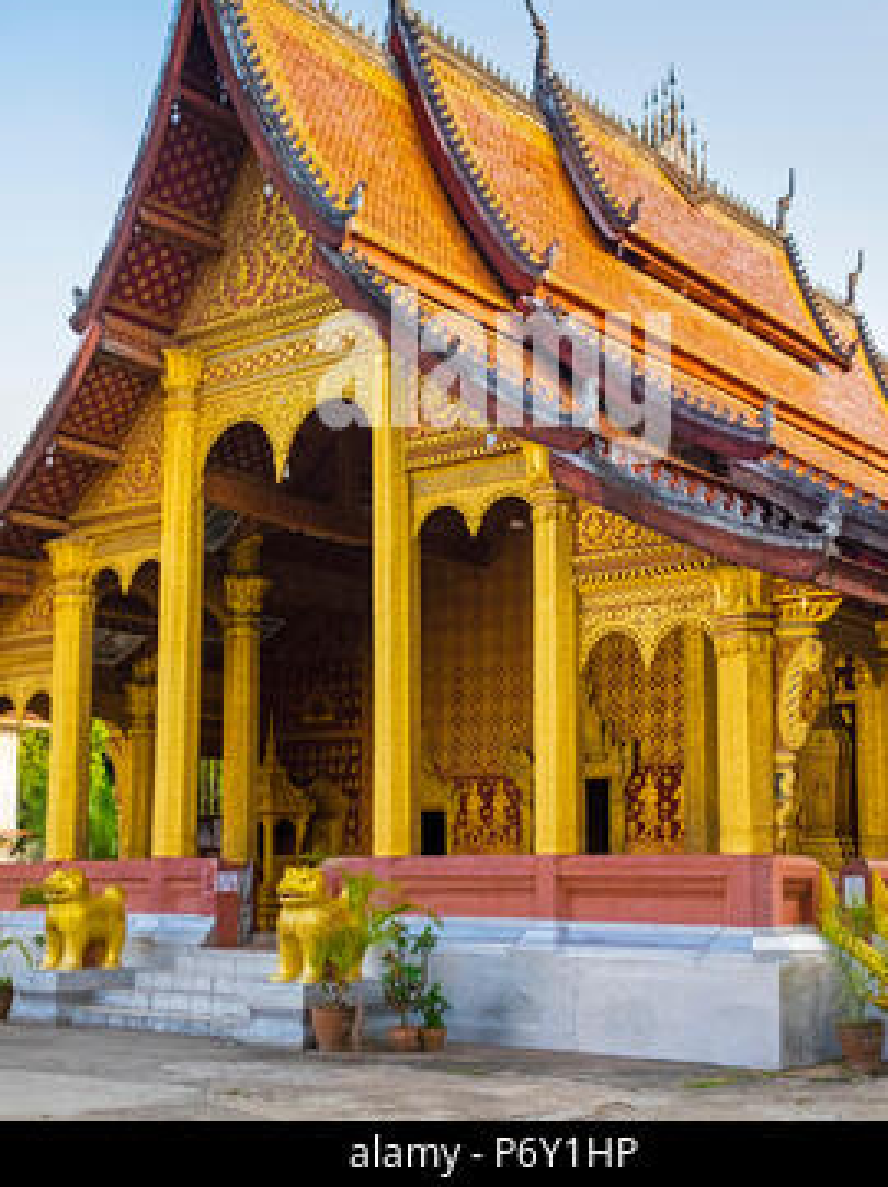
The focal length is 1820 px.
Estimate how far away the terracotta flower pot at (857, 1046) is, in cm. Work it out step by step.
Endpoints: (864, 1018), (865, 1073)
Physical span ≈ 29.1 cm
Apparent span = √((865 - 864)² + (1073 - 1018)²) = 55 px
Distance = focal length × physical span / apparent span = 1820 × 29.1 / 55 = 962.9 cm
